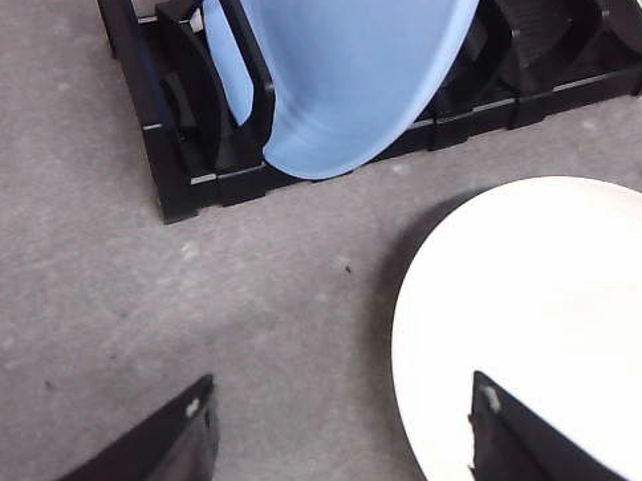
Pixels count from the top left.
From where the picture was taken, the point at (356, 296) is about 12.1 inches away.
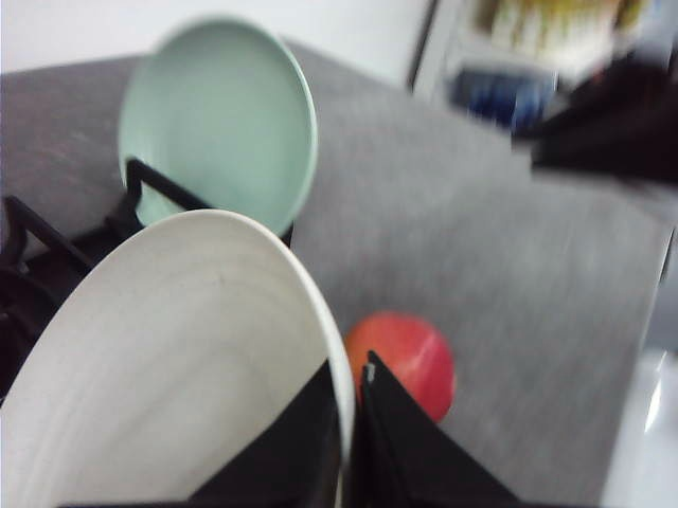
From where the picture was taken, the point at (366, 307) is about 16.9 inches away.
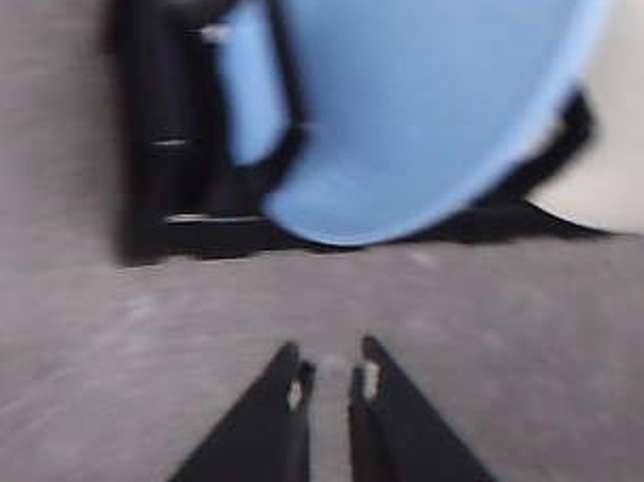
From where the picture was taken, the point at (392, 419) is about 4.2 inches away.
